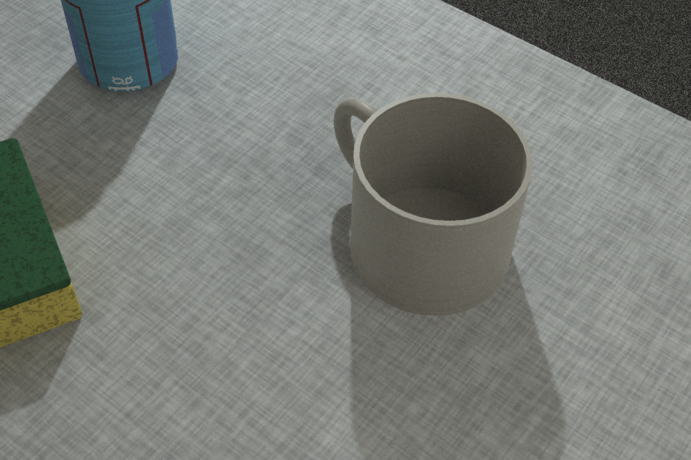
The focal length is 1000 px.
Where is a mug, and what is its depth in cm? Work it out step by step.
Pixel: (434, 181)
Opposite edges: (430, 93), (443, 314)
Apparent span = sqrt((443 - 430)^2 + (314 - 93)^2) = 221 px
Real span: about 11.9 cm
Depth = focal length * real span / apparent span = 1000 * 11.9 / 221 = 53.8 cm
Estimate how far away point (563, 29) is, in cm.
209.2
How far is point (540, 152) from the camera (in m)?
0.62
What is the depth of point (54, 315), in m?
0.52
